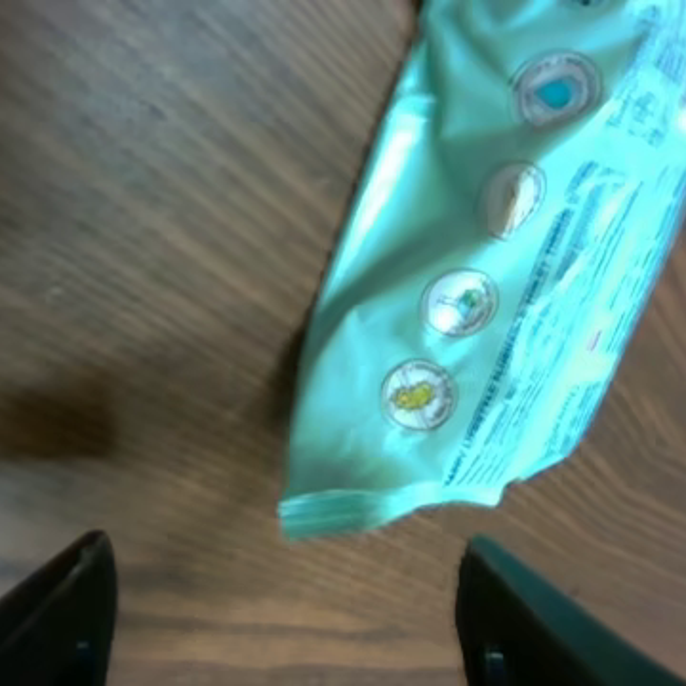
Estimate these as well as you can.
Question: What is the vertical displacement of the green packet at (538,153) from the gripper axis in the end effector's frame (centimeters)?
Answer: Up: 5.7 centimeters.

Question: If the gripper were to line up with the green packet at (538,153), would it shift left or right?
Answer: Right.

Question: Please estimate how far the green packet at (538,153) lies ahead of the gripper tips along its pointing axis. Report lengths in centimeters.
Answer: About 3.1 centimeters.

